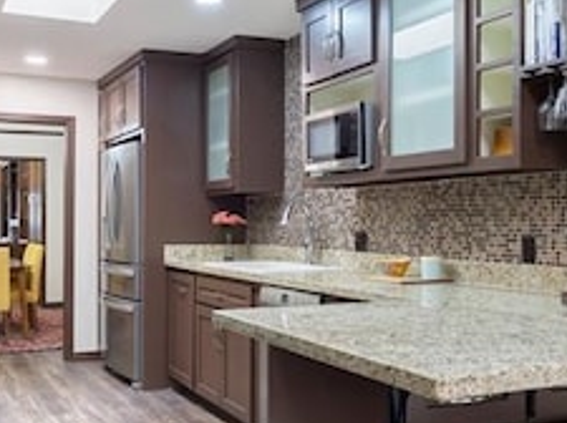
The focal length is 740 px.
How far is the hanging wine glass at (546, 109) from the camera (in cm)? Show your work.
Edges: (548, 79), (547, 132)
Actual size: about 18.4 cm
Size in pixels = sqrt((548 - 547)^2 + (132 - 79)^2) = 53 px
Distance from the camera = focal length * actual size / size in pixels = 740 * 18.4 / 53 = 256.9 cm
